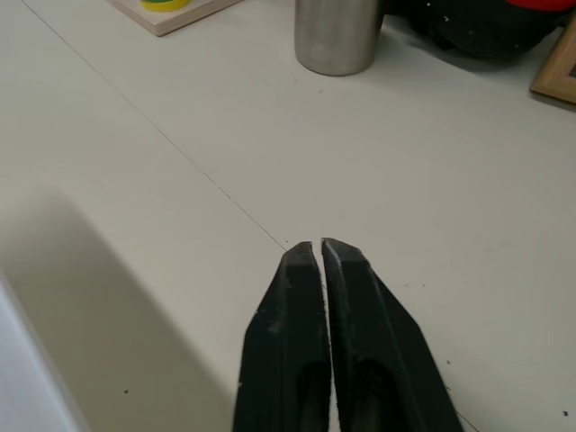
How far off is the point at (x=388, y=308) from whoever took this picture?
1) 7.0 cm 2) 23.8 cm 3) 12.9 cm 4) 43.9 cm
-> 1
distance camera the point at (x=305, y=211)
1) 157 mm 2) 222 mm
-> 2
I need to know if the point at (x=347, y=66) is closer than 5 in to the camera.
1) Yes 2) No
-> 2
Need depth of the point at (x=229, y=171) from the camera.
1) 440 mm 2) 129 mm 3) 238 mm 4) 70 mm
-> 3
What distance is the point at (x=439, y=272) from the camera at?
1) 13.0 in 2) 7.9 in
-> 2
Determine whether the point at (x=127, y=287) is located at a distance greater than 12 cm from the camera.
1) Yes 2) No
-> 1
